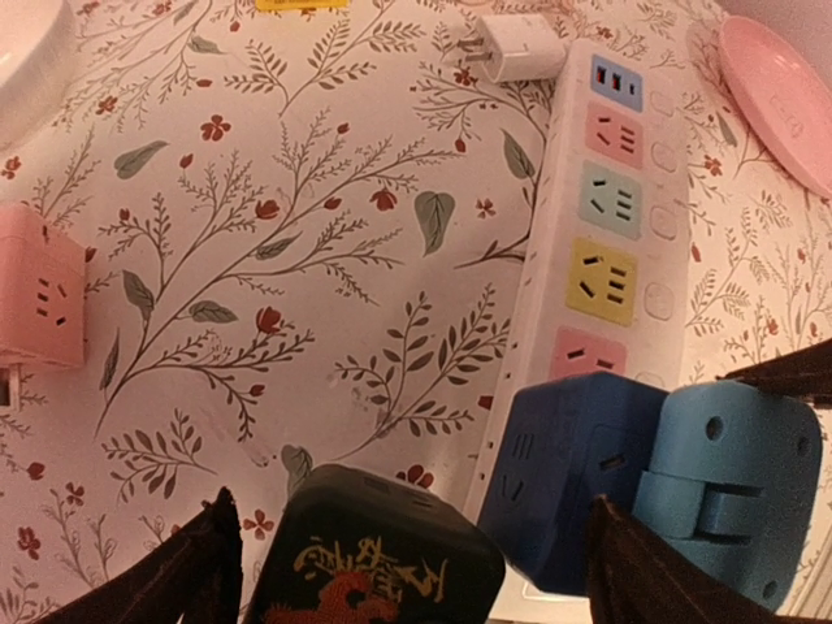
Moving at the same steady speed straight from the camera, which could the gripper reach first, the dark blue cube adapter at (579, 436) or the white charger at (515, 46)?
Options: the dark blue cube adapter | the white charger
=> the dark blue cube adapter
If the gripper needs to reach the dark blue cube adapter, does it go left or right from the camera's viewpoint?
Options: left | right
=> right
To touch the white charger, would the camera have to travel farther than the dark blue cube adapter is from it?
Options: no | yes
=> yes
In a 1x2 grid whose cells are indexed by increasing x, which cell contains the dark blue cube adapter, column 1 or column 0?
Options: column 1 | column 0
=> column 1
